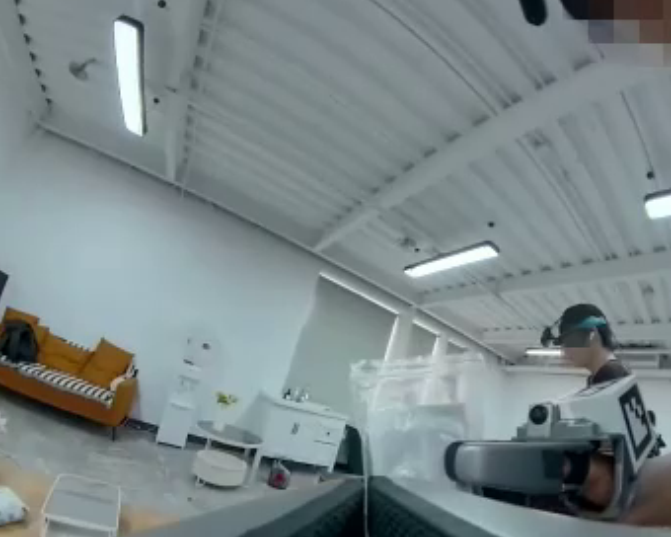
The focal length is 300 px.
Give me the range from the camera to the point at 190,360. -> 3.14 metres
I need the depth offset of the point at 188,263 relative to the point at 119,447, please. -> 1.52 metres
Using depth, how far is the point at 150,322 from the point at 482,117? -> 3.87 metres
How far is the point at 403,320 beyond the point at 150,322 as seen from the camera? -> 1.82 metres
